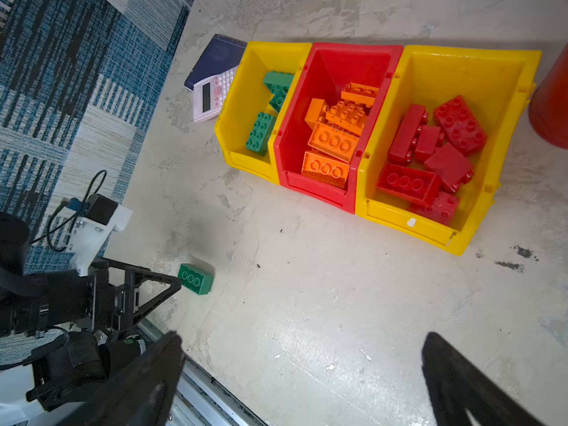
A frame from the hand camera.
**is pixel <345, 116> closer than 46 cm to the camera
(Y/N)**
Y

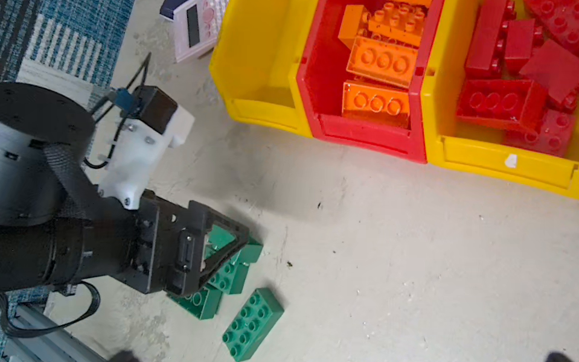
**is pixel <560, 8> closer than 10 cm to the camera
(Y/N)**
N

